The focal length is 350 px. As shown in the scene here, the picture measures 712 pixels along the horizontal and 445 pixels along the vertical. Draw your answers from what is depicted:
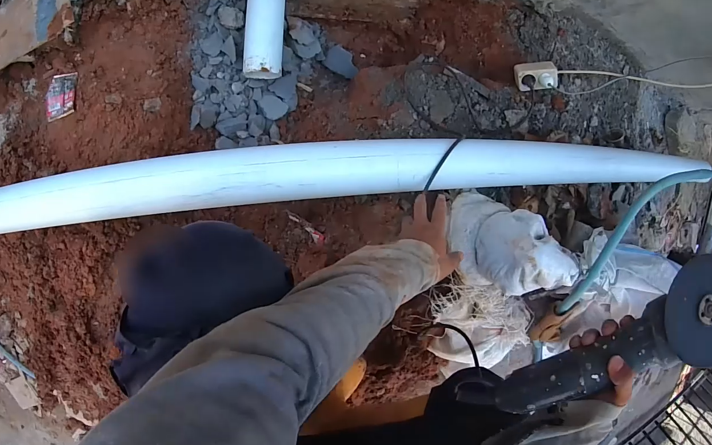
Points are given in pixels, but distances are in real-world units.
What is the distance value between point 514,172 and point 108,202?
27.31 inches

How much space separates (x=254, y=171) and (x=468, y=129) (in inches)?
18.59

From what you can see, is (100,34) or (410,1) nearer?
(100,34)

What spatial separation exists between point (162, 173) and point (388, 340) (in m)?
0.550

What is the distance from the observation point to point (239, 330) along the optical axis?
0.223 meters

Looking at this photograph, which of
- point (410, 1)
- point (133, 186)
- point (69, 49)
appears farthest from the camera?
point (410, 1)

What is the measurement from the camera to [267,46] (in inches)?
26.64

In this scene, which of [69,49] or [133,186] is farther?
[69,49]

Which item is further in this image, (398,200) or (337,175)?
(398,200)

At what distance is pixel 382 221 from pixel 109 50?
0.733 meters

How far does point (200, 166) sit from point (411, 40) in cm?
73.0

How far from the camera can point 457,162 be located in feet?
1.819

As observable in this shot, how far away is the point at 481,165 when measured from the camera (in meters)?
0.571

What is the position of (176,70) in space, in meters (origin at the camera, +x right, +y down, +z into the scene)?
(-0.404, -0.355, 0.676)

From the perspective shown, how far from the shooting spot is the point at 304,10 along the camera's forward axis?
794 millimetres

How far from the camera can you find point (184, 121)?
2.268 ft

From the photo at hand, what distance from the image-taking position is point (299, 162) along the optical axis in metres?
0.492

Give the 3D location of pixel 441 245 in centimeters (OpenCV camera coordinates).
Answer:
(11.1, 2.9, 44.7)

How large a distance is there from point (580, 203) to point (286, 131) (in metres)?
0.783

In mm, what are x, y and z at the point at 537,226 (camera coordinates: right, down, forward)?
(302, 5, 530)

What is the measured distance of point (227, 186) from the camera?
476 mm

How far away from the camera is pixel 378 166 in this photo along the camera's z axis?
0.527 metres

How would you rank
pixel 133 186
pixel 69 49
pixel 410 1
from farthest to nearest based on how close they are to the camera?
pixel 410 1
pixel 69 49
pixel 133 186
